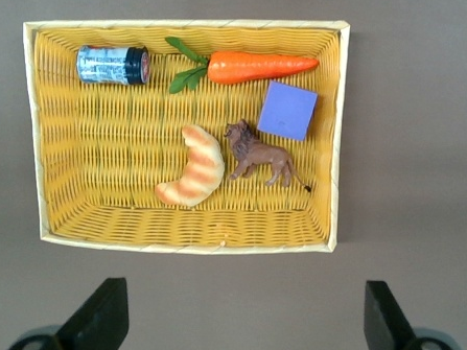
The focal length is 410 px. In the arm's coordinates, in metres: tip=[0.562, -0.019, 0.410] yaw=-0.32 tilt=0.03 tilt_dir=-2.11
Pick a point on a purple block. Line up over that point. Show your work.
Purple block: pixel (287, 110)
Where the gripper would land: (268, 145)
Error right in the picture ≈ 0.025 m
Error up in the picture ≈ 0.049 m
Picture right, in the arm's axes = (cos(yaw), sin(yaw)) = (cos(-0.32), sin(-0.32)) = (0.949, -0.315)
Picture up, in the arm's axes = (-sin(yaw), cos(yaw)) = (0.315, 0.949)
Move = error right × picture right + error up × picture up = 0.025 × (0.949, -0.315) + 0.049 × (0.315, 0.949) = (0.039, 0.039) m
Target = tip + move = (0.562, -0.019) + (0.039, 0.039) = (0.601, 0.020) m
Distance to move = √(0.039² + 0.039²) = 0.055 m
Lined up to begin with (within 0.02 m)? 0.055 ≥ 0.02, so no
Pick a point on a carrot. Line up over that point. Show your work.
Carrot: pixel (227, 67)
Where the gripper would land: (268, 145)
Error right in the picture ≈ -0.051 m
Error up in the picture ≈ 0.102 m
Picture right, in the arm's axes = (cos(yaw), sin(yaw)) = (cos(-0.32), sin(-0.32)) = (0.949, -0.315)
Picture up, in the arm's axes = (-sin(yaw), cos(yaw)) = (0.315, 0.949)
Move = error right × picture right + error up × picture up = -0.051 × (0.949, -0.315) + 0.102 × (0.315, 0.949) = (-0.016, 0.113) m
Target = tip + move = (0.562, -0.019) + (-0.016, 0.113) = (0.546, 0.094) m
Distance to move = √((-0.016)² + 0.113²) = 0.114 m
Lined up to begin with (within 0.02 m)? 0.114 ≥ 0.02, so no
